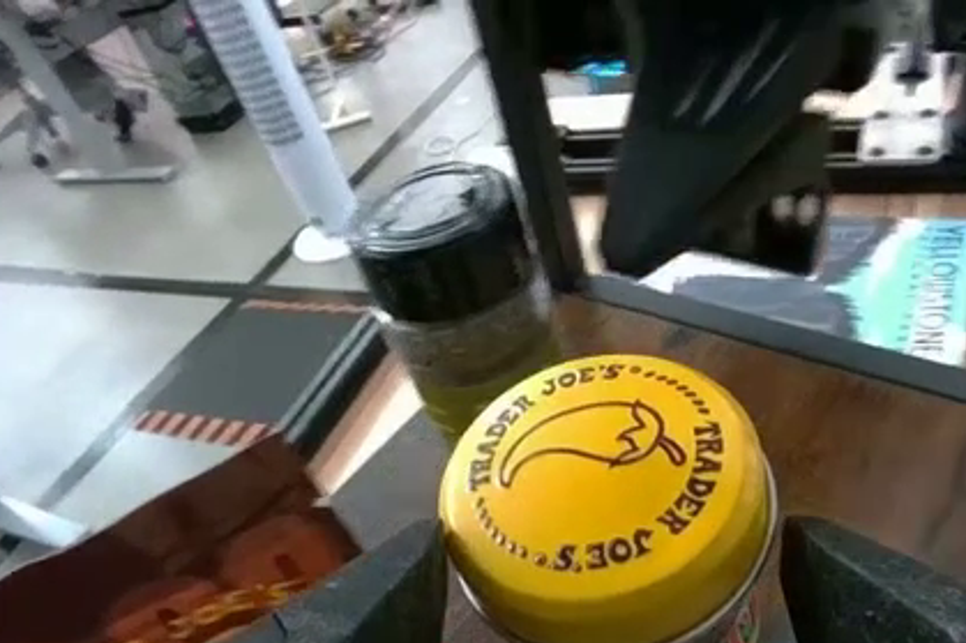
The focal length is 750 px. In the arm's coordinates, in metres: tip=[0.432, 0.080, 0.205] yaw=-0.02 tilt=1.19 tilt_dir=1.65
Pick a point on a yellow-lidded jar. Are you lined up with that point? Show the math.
Yellow-lidded jar: pixel (612, 512)
Where the gripper would land if lowered straight down: (620, 551)
Error right in the image ≈ 0.001 m
Error up in the image ≈ -0.004 m
Image right, in the arm's axes = (cos(yaw), sin(yaw)) = (cos(-0.02), sin(-0.02)) = (1.000, -0.020)
Image up, in the arm's axes = (-sin(yaw), cos(yaw)) = (0.020, 1.000)
Move = error right * image right + error up * image up = 0.001 * (1.000, -0.020) + (-0.004) * (0.020, 1.000) = (0.001, -0.004) m
New position = tip + move = (0.432, 0.080) + (0.001, -0.004) = (0.433, 0.076) m
Length of the move = sqrt(0.001^2 + (-0.004)^2) = 0.004 m
Lined up (within 0.02 m)? 0.004 < 0.02, so yes
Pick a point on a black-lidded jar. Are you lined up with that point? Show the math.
Black-lidded jar: pixel (450, 261)
Where the gripper would land if lowered straight down: (620, 551)
Error right in the image ≈ -0.034 m
Error up in the image ≈ 0.089 m
Image right, in the arm's axes = (cos(yaw), sin(yaw)) = (cos(-0.02), sin(-0.02)) = (1.000, -0.020)
Image up, in the arm's axes = (-sin(yaw), cos(yaw)) = (0.020, 1.000)
Move = error right * image right + error up * image up = -0.034 * (1.000, -0.020) + 0.089 * (0.020, 1.000) = (-0.032, 0.090) m
New position = tip + move = (0.432, 0.080) + (-0.032, 0.090) = (0.400, 0.170) m
Length of the move = sqrt((-0.032)^2 + 0.090^2) = 0.096 m
Lined up (within 0.02 m)? 0.096 >= 0.02, so no
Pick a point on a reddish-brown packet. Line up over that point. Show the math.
Reddish-brown packet: pixel (155, 586)
Where the gripper would land if lowered straight down: (620, 551)
Error right in the image ≈ -0.069 m
Error up in the image ≈ -0.002 m
Image right, in the arm's axes = (cos(yaw), sin(yaw)) = (cos(-0.02), sin(-0.02)) = (1.000, -0.020)
Image up, in the arm's axes = (-sin(yaw), cos(yaw)) = (0.020, 1.000)
Move = error right * image right + error up * image up = -0.069 * (1.000, -0.020) + (-0.002) * (0.020, 1.000) = (-0.069, -0.001) m
New position = tip + move = (0.432, 0.080) + (-0.069, -0.001) = (0.363, 0.079) m
Length of the move = sqrt((-0.069)^2 + (-0.001)^2) = 0.069 m
Already lined up (within 0.02 m)? 0.069 >= 0.02, so no
